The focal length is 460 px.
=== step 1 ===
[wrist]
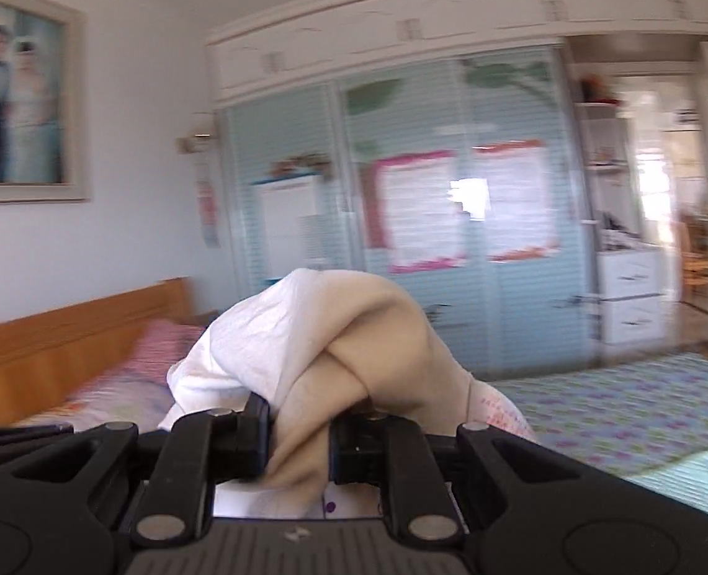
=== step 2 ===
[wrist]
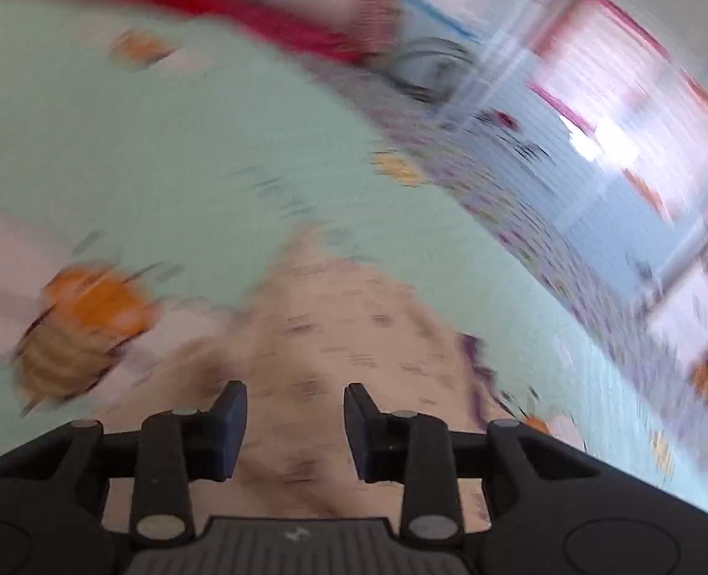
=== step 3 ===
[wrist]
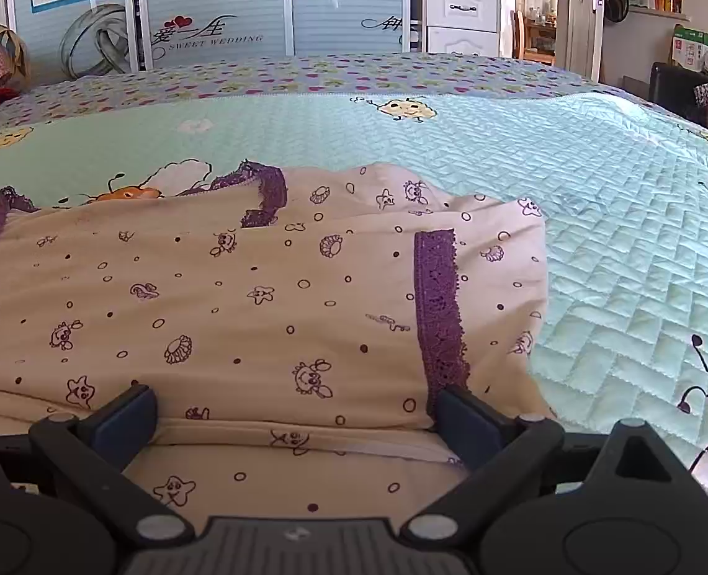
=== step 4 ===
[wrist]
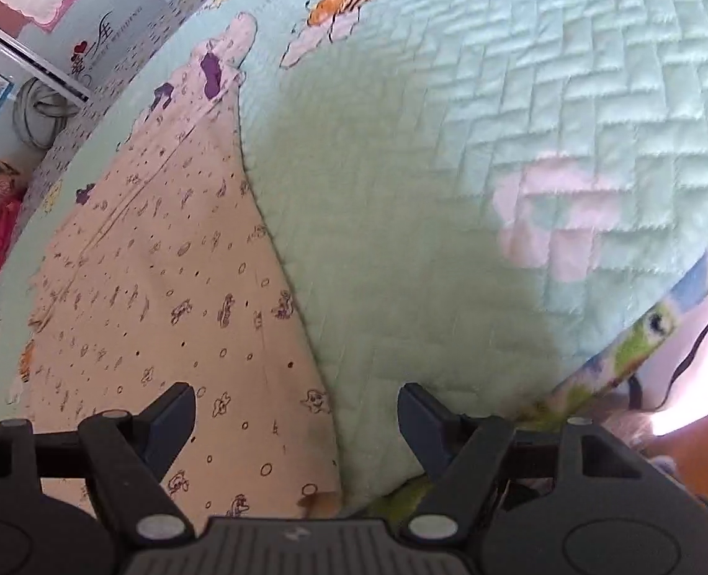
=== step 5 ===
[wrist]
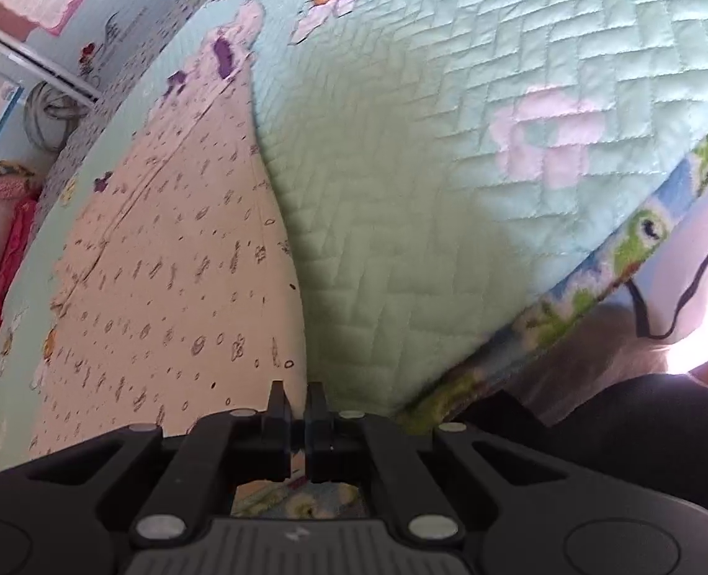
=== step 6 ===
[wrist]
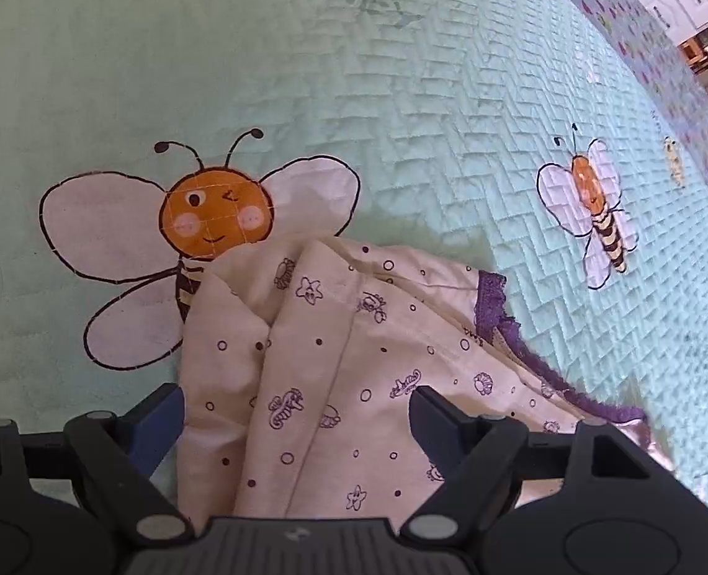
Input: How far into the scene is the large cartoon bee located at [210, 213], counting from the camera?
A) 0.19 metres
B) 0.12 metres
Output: A
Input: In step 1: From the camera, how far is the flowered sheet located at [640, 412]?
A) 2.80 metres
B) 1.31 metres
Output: B
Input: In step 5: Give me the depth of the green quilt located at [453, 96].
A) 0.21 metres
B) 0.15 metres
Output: A
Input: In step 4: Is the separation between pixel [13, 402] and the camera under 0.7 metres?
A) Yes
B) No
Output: A
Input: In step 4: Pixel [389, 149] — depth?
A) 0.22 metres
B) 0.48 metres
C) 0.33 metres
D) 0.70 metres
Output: A
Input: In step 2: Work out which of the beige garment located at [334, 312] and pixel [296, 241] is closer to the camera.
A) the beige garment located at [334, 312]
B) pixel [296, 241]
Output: A
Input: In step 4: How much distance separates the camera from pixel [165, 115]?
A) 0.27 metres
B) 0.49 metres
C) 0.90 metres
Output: B
